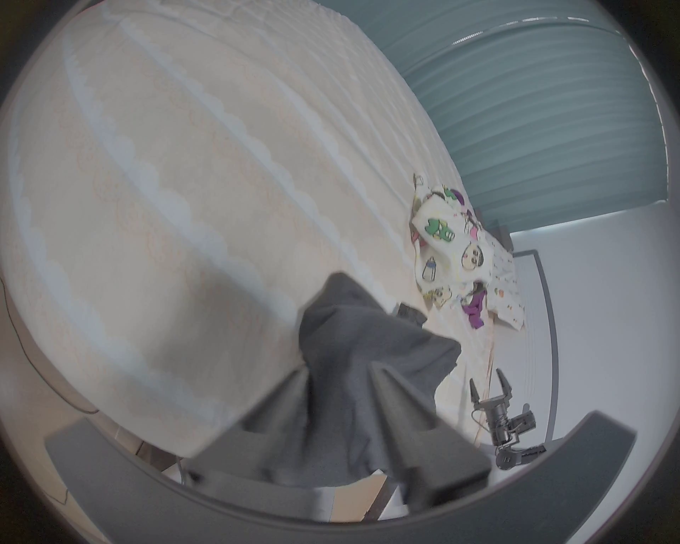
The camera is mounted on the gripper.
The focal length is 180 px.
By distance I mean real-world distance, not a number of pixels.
Measure point (498, 361) to point (237, 285), straight line. A rough figure will do.
Around 1416 mm, point to point.
Between point (452, 211) and point (236, 203), which is further from where the shot was taken?
It would be point (452, 211).
which is nearer, point (498, 361) or point (237, 285)
It's point (237, 285).
Which is nearer in depth, point (316, 248) or point (182, 259)?
Point (182, 259) is the nearer one.
What distance is point (499, 349) from the camera at? A rough figure will do.
Close to 896 mm.
Any idea how far point (182, 259) is from point (499, 349)? A rough figure will do.
Just about 1473 mm.
